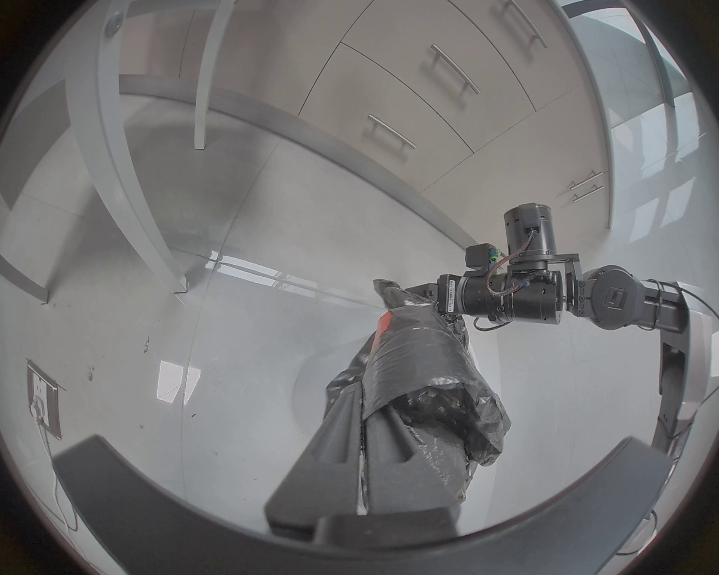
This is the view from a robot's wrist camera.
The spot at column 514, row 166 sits 43.8cm from the camera.
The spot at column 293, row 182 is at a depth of 47.2cm.
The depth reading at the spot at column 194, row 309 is 27.3cm.
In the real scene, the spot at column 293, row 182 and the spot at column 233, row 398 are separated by 52.2cm, point to point.
